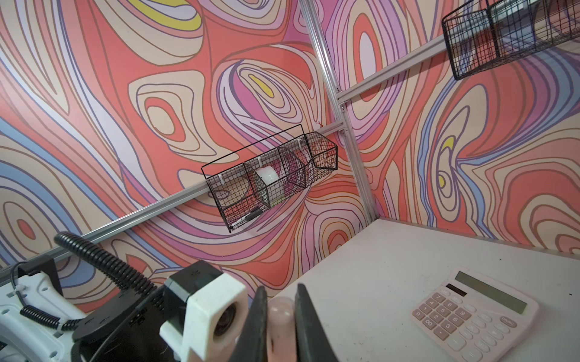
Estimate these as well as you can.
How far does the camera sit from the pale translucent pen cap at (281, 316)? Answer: It's about 8.2 centimetres away.
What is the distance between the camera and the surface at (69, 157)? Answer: That's 49.2 centimetres.
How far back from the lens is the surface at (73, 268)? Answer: Looks like 49.2 centimetres.
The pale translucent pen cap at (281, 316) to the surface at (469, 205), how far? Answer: Roughly 67.7 centimetres.
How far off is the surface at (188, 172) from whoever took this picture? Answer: It's 58.9 centimetres away.
